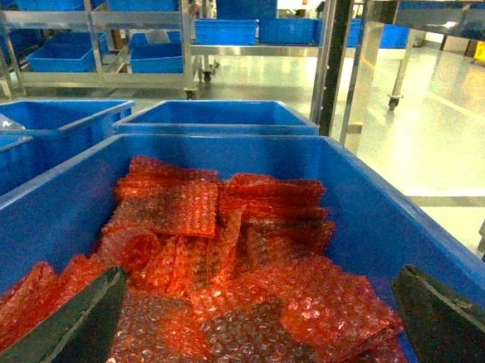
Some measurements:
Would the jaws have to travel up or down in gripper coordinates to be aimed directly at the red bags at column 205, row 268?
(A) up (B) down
B
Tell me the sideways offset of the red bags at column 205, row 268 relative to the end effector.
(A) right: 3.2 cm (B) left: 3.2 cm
B
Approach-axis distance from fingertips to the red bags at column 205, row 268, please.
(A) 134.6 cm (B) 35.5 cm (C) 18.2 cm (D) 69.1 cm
C
